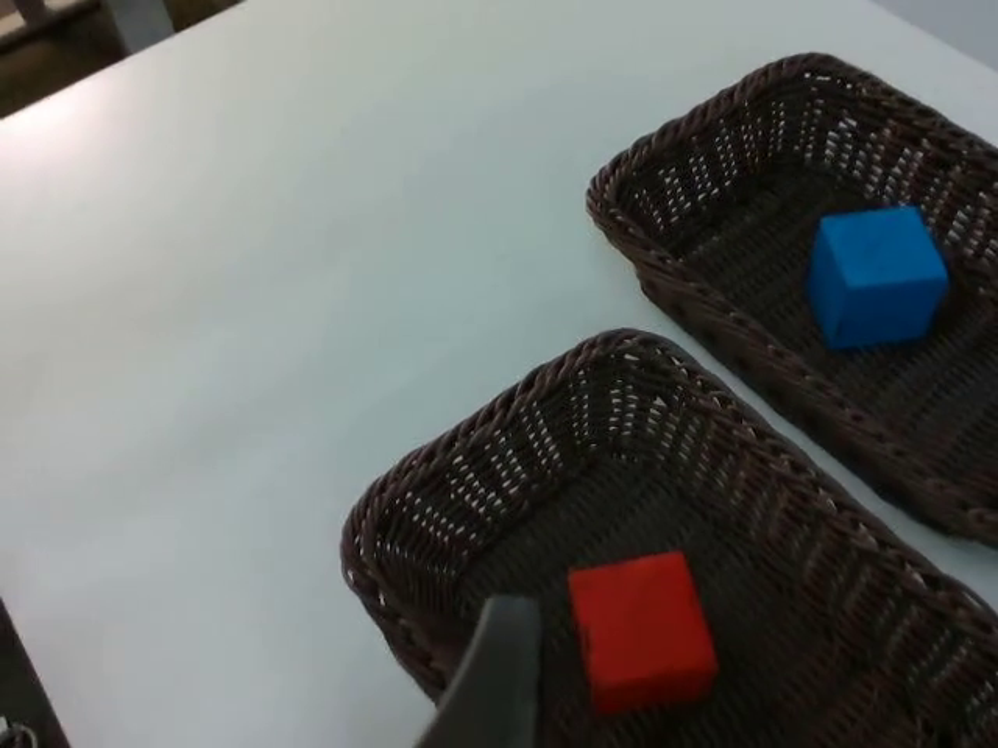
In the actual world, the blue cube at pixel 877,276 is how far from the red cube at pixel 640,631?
0.22 meters.
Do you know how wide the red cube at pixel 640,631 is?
0.05 meters.
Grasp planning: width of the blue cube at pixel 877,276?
0.07 meters.
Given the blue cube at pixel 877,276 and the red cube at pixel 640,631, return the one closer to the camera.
The red cube.
